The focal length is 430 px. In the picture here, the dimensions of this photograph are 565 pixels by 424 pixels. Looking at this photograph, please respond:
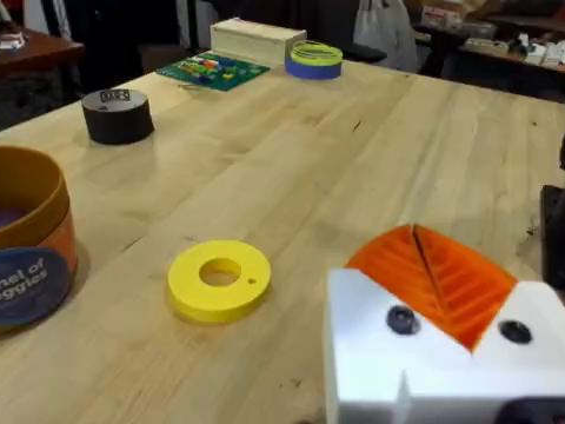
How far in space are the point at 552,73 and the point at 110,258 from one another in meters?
1.814

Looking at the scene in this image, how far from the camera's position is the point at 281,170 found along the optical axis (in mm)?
561

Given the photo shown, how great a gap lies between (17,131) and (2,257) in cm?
39.3

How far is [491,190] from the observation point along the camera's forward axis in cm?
54.3

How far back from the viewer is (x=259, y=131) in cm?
65.1

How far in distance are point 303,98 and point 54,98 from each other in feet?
8.938

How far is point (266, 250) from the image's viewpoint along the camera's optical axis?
16.90 inches

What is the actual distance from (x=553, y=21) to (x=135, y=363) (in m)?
1.943

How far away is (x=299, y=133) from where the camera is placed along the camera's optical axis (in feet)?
2.133

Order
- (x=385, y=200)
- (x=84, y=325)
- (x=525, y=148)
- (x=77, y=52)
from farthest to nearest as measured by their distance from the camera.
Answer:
(x=77, y=52)
(x=525, y=148)
(x=385, y=200)
(x=84, y=325)

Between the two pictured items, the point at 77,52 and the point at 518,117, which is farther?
the point at 77,52

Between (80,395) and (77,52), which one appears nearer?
(80,395)

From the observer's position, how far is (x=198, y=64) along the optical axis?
34.30 inches

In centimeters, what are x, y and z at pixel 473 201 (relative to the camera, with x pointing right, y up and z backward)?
(23.7, 1.2, -51.8)

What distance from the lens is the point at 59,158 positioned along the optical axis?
55.8cm

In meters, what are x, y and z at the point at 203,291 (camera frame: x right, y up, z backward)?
(-0.065, -0.066, -0.360)

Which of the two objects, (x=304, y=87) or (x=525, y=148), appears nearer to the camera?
(x=525, y=148)

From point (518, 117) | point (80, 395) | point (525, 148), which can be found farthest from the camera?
point (518, 117)

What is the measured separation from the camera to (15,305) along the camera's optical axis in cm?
32.1

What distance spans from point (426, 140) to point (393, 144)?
0.058m

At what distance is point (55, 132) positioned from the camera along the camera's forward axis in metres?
0.615

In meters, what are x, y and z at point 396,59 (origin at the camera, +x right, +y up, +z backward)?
(0.433, 0.580, -1.613)

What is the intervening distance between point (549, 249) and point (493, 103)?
18.88 inches
